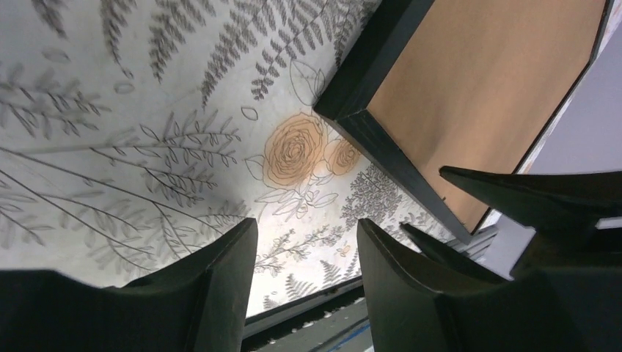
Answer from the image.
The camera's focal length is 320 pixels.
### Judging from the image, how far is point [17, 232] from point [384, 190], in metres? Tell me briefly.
Between point [17, 232] and point [384, 190], the distance is 0.206 m.

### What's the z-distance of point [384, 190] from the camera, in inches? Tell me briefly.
Point [384, 190] is at a depth of 9.5 in.

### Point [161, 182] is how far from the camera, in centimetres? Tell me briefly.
The distance between the lens and point [161, 182] is 11.6 cm.

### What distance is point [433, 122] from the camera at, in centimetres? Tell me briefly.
In camera coordinates, point [433, 122] has a depth of 21.7 cm.

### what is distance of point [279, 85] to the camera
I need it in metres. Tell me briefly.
Point [279, 85] lies at roughly 0.131 m from the camera.

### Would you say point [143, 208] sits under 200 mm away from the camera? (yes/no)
Yes.

